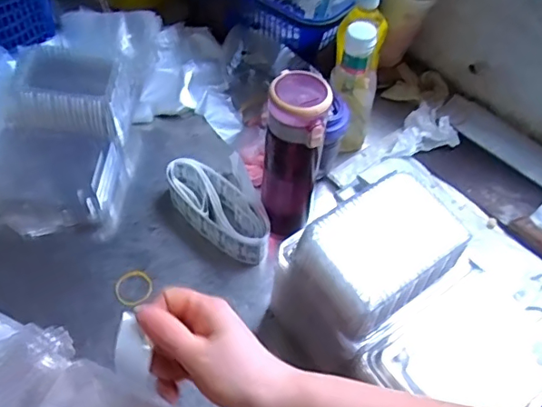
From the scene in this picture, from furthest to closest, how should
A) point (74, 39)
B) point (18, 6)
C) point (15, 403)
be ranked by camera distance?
point (74, 39), point (18, 6), point (15, 403)

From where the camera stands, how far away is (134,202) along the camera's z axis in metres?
0.74

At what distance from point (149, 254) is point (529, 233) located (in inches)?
19.77

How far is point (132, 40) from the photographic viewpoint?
2.775ft

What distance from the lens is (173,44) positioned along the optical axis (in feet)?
2.78

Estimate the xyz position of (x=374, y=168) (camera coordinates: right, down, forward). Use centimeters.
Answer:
(14.6, -4.9, 74.6)

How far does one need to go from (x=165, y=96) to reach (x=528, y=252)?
56.2cm

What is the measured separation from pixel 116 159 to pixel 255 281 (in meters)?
0.26

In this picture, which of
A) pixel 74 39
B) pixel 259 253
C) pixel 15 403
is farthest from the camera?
pixel 74 39

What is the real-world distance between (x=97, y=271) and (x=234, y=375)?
1.246 ft

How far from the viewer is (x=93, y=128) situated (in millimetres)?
736

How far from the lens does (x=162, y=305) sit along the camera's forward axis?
37.8 centimetres

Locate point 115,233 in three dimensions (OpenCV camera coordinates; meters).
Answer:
(-0.207, 0.041, 0.702)

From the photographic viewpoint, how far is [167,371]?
0.38 meters

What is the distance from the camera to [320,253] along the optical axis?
0.50 m

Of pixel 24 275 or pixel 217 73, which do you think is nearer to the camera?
pixel 24 275

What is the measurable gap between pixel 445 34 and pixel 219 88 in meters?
0.37

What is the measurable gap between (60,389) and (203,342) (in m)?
0.14

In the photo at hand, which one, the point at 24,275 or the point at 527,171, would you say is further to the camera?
the point at 527,171

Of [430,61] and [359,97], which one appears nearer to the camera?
[359,97]

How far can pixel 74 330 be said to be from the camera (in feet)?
2.01

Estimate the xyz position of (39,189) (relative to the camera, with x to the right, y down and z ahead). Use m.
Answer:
(-0.305, -0.018, 0.692)

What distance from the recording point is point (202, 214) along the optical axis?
0.66m
